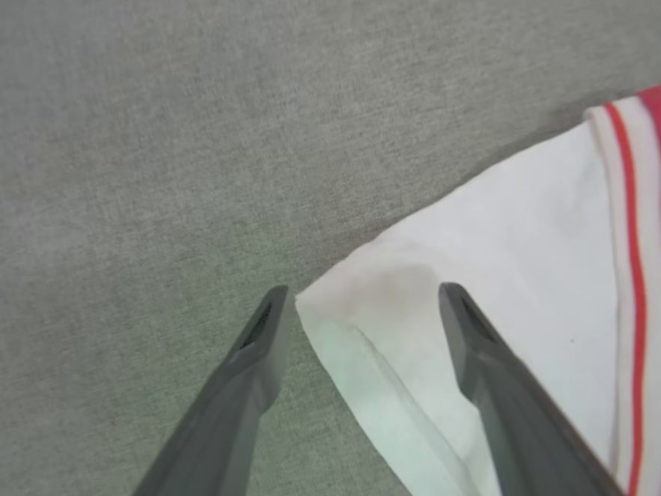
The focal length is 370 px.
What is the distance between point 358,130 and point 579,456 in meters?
0.13

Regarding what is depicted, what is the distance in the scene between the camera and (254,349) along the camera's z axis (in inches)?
3.30

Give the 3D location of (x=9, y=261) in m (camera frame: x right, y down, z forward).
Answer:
(-0.128, 0.005, 0.155)

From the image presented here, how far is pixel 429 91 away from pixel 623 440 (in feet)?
0.53

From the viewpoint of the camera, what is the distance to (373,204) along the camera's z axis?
15.1 centimetres

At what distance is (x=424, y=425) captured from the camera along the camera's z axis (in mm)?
141

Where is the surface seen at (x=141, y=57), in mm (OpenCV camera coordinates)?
(-78, -79, 156)

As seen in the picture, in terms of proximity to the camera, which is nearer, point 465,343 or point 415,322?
point 465,343

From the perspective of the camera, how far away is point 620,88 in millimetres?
147

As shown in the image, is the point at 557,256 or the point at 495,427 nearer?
the point at 495,427

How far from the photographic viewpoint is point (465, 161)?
0.15 meters

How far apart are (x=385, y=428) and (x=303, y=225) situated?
8.7 cm

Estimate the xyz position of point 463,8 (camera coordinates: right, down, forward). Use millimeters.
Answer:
(58, -105, 151)

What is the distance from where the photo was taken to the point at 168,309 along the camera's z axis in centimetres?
15.2

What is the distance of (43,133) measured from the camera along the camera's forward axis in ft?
0.52

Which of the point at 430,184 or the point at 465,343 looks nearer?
the point at 465,343

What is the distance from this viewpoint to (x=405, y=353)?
139 mm

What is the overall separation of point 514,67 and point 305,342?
0.485ft

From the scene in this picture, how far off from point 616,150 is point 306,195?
0.404 ft

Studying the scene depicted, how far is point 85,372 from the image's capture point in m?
0.15

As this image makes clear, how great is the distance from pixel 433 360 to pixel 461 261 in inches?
1.54
